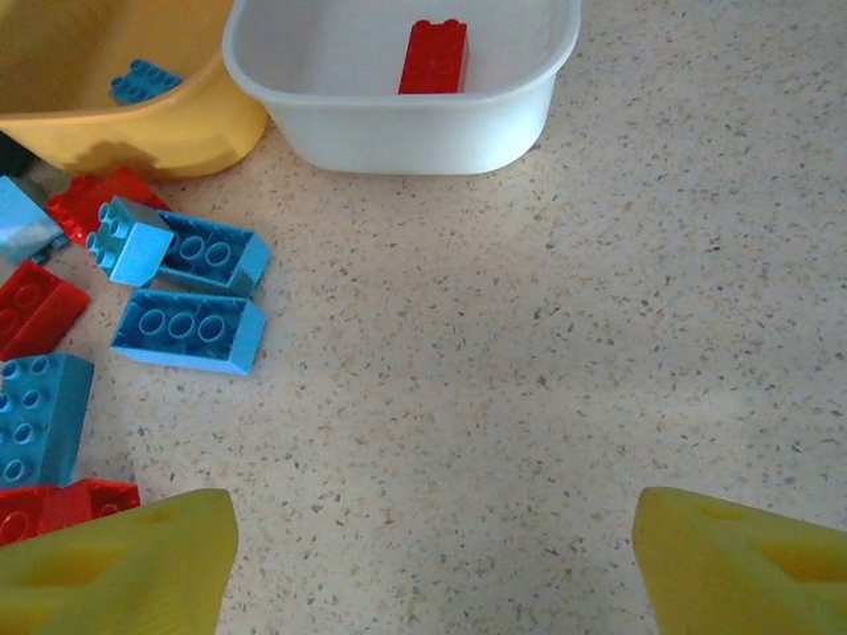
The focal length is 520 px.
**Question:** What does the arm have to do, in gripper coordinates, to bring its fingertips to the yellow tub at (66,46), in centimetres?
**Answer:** left 23.5 centimetres; up 8.6 centimetres; forward 30.8 centimetres

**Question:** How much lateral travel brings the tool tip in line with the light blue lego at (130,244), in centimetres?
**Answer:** left 13.8 centimetres

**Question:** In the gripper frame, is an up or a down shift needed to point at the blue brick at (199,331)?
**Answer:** down

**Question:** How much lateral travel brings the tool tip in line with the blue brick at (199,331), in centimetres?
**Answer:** left 10.6 centimetres

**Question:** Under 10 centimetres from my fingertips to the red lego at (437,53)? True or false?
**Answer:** false

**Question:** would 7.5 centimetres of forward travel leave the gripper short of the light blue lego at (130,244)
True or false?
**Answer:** true

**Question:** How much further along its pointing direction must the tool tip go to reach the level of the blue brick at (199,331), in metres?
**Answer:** 0.142 metres

